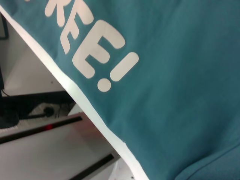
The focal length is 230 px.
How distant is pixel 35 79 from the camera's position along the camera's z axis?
0.854 meters

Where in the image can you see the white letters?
(94,49)
